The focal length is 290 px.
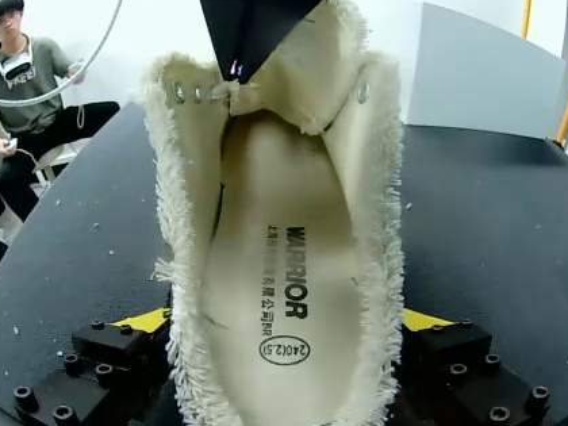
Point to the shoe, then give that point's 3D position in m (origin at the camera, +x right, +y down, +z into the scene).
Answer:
[377, 227], at (0.029, 0.005, 0.086)

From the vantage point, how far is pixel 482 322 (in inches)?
4.49

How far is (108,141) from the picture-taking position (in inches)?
10.79

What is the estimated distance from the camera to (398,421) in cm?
8.4

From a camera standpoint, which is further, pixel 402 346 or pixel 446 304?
pixel 446 304

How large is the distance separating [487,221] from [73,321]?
0.273m

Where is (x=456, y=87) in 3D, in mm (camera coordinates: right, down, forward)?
(194, -141, 256)

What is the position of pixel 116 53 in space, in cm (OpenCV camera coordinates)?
(-90.3, -85.8, 117.1)

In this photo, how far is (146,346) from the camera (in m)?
0.072

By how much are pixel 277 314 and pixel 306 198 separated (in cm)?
6.0

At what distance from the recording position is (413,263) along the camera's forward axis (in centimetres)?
14.8

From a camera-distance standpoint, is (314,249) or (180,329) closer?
(180,329)

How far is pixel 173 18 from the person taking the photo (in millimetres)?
1102

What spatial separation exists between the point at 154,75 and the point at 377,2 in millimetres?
1527

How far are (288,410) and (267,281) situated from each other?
52 millimetres

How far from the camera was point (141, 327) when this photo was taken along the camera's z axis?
7.9cm

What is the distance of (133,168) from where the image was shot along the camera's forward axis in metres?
0.224

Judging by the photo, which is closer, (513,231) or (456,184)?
(513,231)
